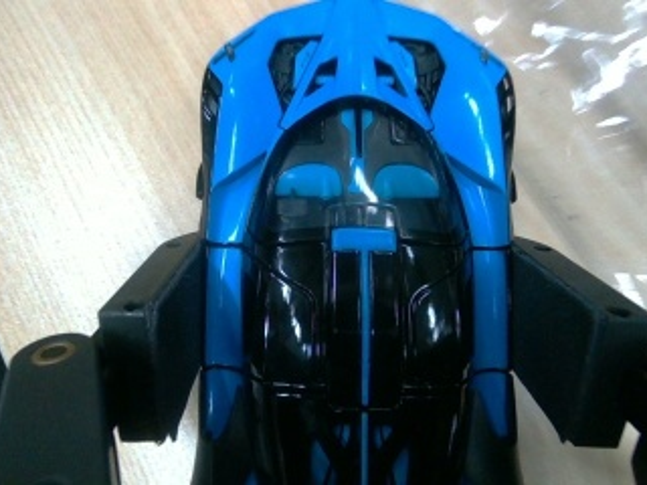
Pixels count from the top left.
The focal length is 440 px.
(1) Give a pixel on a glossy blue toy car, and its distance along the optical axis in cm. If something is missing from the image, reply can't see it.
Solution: (360, 142), 8.0 centimeters
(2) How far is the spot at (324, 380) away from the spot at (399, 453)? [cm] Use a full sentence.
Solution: Measured point to point, the spot at (324, 380) and the spot at (399, 453) are 1.7 centimeters apart.
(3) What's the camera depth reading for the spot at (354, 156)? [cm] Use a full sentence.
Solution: The estimated depth of the spot at (354, 156) from the camera is 7.9 centimeters.
